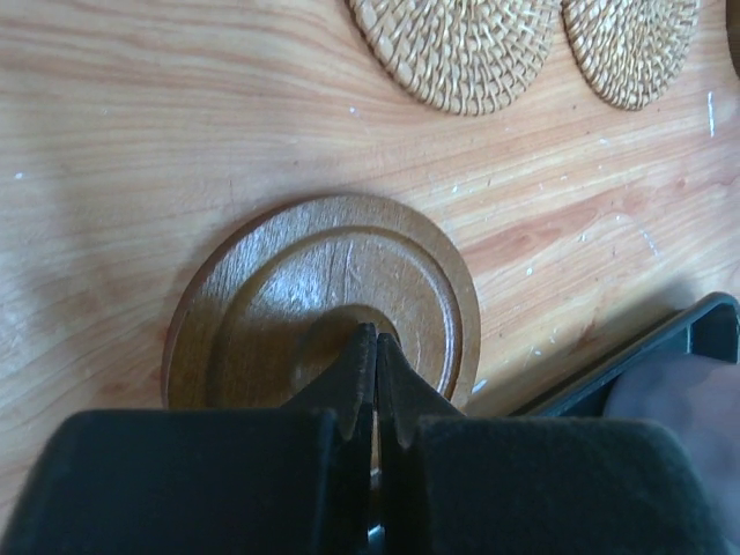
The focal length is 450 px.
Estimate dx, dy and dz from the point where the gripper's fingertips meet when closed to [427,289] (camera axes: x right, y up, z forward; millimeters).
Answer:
(18, 16, 7)

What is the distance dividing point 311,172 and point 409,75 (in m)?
0.044

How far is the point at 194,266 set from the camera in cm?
12.2

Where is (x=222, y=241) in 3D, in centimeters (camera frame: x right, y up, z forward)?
(-4.3, 1.1, 12.5)

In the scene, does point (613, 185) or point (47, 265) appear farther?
point (613, 185)

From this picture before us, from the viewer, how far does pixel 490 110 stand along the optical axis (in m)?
0.163

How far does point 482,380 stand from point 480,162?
9.0 cm

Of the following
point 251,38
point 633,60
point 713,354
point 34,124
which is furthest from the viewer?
point 713,354

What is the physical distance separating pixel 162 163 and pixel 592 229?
0.620ft

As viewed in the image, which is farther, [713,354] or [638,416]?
[713,354]

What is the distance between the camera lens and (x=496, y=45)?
0.522 ft

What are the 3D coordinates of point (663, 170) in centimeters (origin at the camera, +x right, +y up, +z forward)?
(15.5, 6.0, 24.3)

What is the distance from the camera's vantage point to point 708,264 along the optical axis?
0.954 feet

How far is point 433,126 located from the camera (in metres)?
0.157

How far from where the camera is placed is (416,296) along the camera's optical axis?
0.155 meters

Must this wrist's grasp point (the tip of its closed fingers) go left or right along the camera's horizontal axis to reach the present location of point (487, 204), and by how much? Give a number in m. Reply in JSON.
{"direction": "right", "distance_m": 0.044}

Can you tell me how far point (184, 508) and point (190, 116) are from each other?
0.109 metres

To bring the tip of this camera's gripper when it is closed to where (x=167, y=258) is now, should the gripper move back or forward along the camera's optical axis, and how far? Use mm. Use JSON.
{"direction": "back", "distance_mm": 31}

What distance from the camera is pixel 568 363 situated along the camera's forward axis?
223 mm

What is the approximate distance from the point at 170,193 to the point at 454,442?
0.108 metres

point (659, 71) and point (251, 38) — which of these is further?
point (659, 71)

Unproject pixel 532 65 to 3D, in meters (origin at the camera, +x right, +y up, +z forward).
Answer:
(0.059, 0.081, 0.169)

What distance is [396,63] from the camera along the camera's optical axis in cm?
13.8

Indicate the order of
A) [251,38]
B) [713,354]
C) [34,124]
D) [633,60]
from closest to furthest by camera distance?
[34,124] → [251,38] → [633,60] → [713,354]

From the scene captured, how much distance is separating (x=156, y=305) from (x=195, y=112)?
52 millimetres

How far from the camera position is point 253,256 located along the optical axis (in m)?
0.122

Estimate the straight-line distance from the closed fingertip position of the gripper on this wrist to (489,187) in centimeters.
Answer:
7.6
